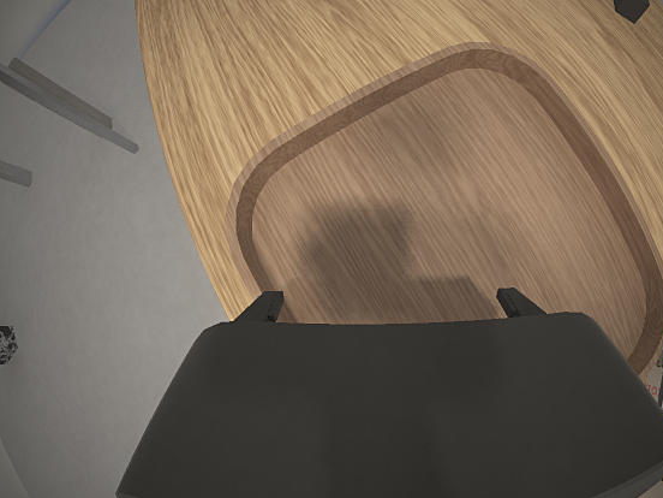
The picture puts the box at (620, 0) at a depth of twenty centimetres.
Relative to the end effector, the box at (620, 0) falls on the right.
With the gripper as reference, point (294, 187) sits to the left.
The gap between the jaw tips and the tray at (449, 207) is about ten centimetres.
The fingertips would draw level with point (294, 187) after a forward move of eleven centimetres.
